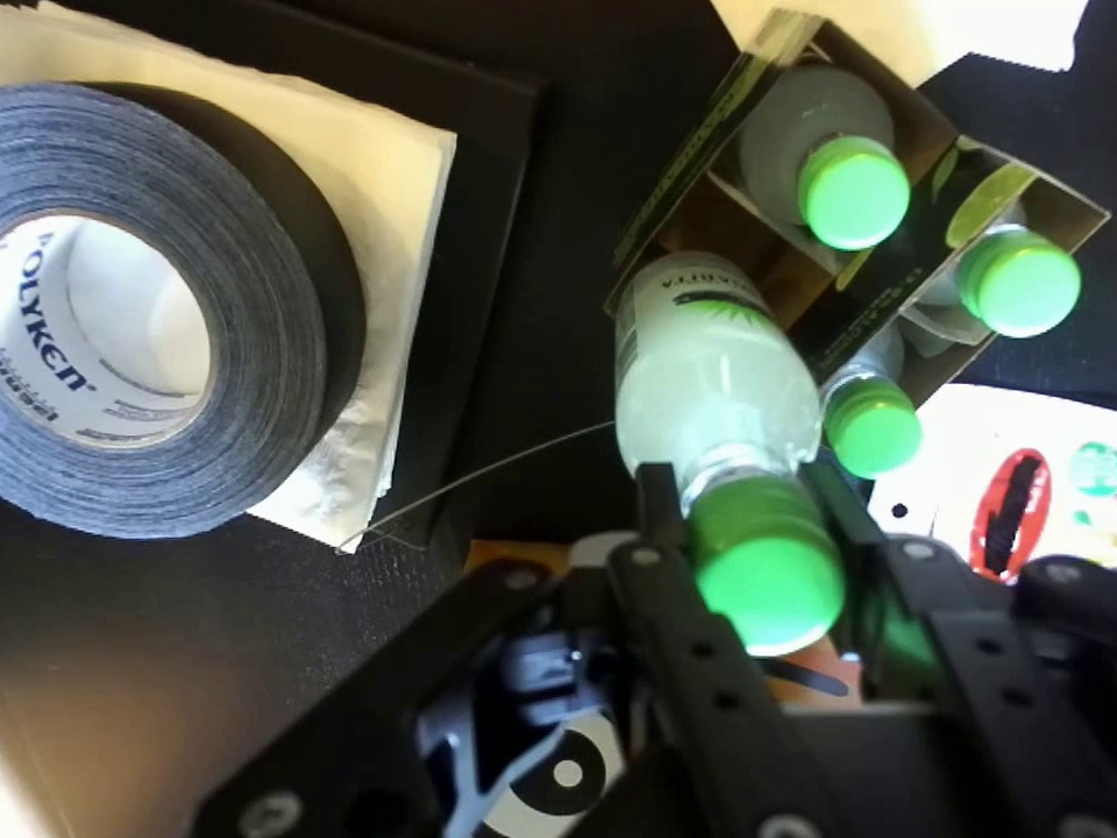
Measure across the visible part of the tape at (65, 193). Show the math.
Actual span: about 15.6 cm
Edges: (111, 84), (111, 534)
Apparent span = 534 - 84 = 450 px
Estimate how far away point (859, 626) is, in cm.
14.1
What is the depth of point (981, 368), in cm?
40.3
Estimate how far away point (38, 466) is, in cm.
30.4
